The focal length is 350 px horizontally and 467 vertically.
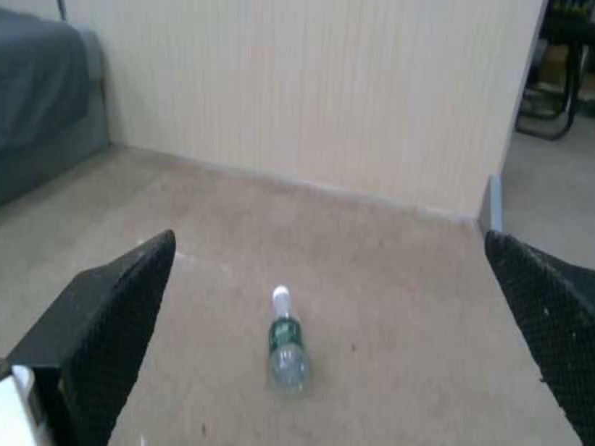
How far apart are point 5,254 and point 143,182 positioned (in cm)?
38.7

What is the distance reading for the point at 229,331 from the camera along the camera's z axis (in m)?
0.638

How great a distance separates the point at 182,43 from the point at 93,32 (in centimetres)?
30.2

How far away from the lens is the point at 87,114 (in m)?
1.121

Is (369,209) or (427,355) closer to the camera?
(427,355)

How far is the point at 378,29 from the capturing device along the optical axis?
95.1 centimetres

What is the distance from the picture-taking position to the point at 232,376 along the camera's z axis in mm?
562

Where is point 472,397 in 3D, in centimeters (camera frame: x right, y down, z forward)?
(28.1, 21.2, 56.1)

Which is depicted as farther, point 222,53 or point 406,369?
point 222,53

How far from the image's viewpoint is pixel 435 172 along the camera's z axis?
1.052 m

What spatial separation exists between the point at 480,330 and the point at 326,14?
0.704 m

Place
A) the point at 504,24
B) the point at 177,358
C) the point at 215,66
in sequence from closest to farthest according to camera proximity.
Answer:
the point at 177,358 < the point at 504,24 < the point at 215,66

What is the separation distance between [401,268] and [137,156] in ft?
3.062

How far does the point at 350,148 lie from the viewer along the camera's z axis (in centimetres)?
109.2

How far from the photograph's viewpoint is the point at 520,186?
131.0 cm

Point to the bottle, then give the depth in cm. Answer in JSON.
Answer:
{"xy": [286, 350], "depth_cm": 51.9}

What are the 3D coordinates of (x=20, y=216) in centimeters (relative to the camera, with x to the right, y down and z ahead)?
(-69.1, -1.1, 88.2)

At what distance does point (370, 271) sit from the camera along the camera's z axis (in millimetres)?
815
